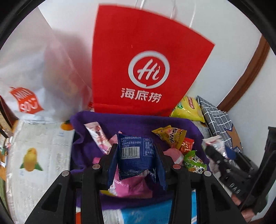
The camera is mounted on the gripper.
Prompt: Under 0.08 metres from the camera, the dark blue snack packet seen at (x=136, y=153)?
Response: no

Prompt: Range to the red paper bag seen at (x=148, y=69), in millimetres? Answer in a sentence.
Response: The range from the camera to the red paper bag seen at (x=148, y=69) is 188 millimetres.

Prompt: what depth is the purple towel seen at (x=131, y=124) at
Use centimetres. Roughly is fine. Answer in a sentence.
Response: The purple towel seen at (x=131, y=124) appears at a camera distance of 28 centimetres.

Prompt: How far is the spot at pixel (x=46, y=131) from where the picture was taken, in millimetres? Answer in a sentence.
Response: In this image, the depth of the spot at pixel (x=46, y=131) is roughly 206 millimetres.

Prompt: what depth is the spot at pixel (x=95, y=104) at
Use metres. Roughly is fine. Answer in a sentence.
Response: The distance from the camera to the spot at pixel (x=95, y=104) is 0.25 metres.

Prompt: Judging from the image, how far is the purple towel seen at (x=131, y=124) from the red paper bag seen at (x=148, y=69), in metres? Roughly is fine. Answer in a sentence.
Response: The estimated distance from the red paper bag seen at (x=148, y=69) to the purple towel seen at (x=131, y=124) is 0.15 metres.

